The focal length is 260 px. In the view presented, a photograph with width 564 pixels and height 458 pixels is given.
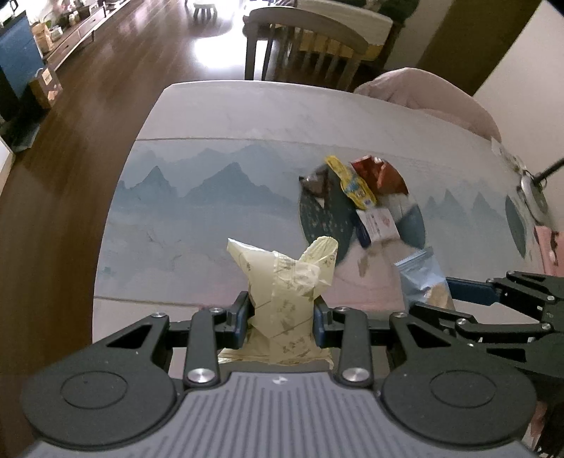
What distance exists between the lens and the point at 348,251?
0.394m

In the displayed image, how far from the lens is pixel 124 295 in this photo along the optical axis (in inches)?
12.45

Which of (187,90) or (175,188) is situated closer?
(175,188)

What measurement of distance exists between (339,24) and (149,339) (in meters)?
1.000

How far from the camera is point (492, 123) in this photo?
609 millimetres

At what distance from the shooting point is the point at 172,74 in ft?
4.984

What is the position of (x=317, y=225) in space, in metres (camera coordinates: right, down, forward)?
(0.057, -0.014, 0.402)

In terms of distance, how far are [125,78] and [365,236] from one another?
2.054 meters

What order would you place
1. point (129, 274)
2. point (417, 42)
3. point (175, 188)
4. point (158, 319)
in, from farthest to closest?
point (417, 42), point (175, 188), point (129, 274), point (158, 319)

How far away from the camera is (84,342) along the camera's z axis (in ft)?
2.906

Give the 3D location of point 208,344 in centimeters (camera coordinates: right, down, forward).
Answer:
(-2.3, 3.5, 7.6)

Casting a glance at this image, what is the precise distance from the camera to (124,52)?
5.185 ft

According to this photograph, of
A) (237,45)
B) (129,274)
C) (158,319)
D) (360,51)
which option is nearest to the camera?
(158,319)

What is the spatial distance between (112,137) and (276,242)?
4.803ft

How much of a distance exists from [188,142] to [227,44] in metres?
1.962

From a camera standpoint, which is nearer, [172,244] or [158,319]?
[158,319]

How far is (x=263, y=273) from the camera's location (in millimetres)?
130

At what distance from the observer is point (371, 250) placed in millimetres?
400

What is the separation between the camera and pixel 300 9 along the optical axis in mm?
664

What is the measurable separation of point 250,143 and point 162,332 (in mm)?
406

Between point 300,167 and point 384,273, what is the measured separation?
0.733 feet

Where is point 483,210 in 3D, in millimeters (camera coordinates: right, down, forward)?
(479, -59, 484)

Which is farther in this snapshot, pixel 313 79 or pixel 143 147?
pixel 313 79
